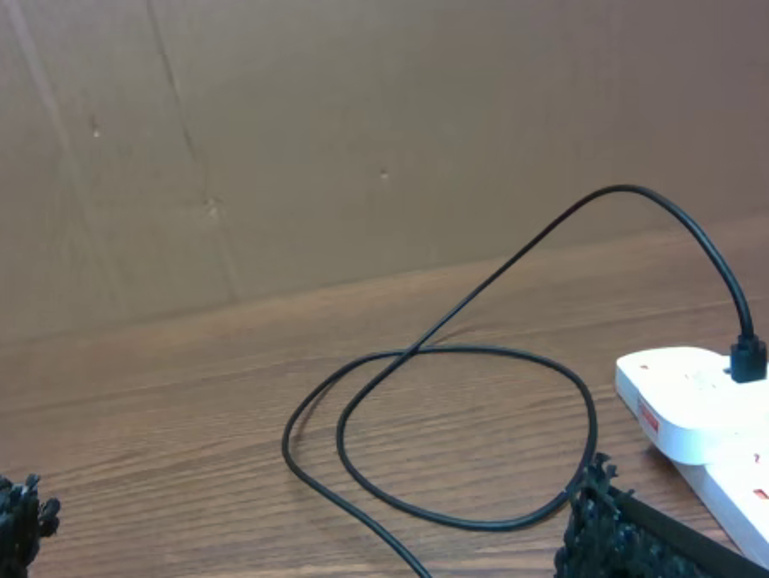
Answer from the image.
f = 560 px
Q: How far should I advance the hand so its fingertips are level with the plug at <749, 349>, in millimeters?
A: 165 mm
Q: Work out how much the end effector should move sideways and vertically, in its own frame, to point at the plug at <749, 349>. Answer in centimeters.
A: right: 21.5 cm / down: 6.0 cm
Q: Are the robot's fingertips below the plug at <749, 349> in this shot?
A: yes
